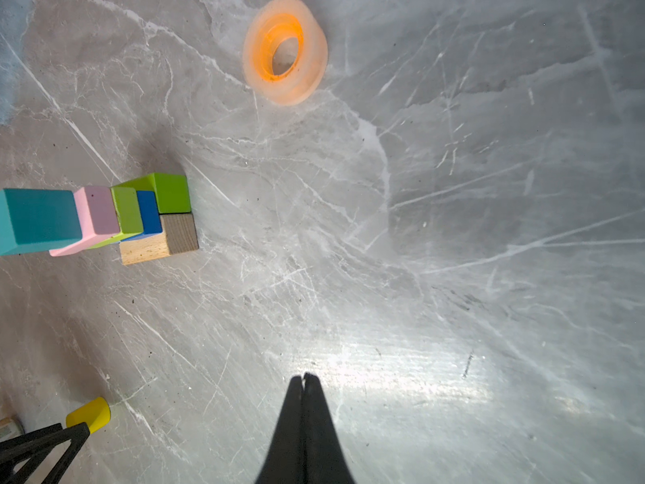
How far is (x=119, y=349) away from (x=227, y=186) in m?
0.23

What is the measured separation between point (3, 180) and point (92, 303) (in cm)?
25.3

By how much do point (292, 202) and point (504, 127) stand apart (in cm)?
12.2

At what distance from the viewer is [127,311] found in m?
0.27

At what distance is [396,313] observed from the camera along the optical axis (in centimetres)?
16.8

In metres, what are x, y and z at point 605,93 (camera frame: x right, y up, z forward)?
(0.121, 0.060, 0.123)

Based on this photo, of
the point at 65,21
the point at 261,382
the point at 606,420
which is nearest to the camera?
the point at 606,420

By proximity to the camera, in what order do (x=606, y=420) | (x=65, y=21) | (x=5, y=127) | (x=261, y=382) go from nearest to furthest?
1. (x=606, y=420)
2. (x=261, y=382)
3. (x=65, y=21)
4. (x=5, y=127)

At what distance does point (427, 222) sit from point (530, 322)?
66mm

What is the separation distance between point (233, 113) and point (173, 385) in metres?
0.24

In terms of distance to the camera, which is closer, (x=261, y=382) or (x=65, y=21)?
(x=261, y=382)

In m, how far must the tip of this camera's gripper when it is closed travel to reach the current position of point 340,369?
0.10

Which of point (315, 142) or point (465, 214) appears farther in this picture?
point (315, 142)

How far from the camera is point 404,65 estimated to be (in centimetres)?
15.0

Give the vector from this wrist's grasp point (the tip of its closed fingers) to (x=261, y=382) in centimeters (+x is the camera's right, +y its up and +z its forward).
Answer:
(-4.2, -5.5, 11.8)

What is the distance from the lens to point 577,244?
133mm

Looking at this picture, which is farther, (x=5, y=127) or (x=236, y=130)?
(x=5, y=127)

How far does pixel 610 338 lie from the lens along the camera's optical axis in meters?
0.13

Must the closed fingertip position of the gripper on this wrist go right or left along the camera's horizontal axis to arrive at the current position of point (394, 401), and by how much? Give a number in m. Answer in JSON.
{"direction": "right", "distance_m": 0.051}

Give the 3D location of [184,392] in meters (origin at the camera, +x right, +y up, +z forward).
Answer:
(-0.130, -0.132, 0.250)

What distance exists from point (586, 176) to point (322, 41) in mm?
148

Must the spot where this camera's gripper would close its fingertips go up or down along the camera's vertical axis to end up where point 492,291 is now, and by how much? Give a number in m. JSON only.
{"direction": "up", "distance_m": 0.024}

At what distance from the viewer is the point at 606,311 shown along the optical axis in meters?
0.13

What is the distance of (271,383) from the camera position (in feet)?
0.69

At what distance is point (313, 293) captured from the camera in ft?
0.61

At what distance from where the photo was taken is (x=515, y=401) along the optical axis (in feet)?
0.49

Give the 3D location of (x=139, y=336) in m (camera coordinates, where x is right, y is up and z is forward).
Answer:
(-0.188, -0.090, 0.268)
